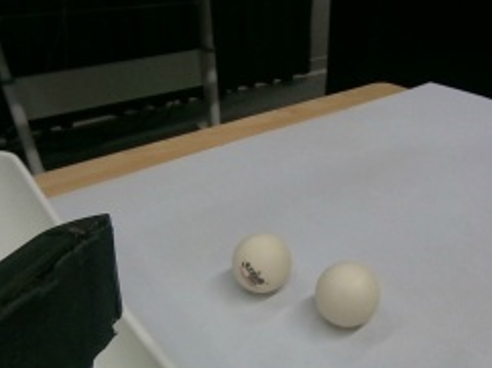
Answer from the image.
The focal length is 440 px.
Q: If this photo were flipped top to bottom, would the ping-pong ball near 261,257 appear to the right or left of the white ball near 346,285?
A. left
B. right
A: A. left
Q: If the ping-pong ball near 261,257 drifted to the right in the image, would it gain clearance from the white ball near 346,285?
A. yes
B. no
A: B. no
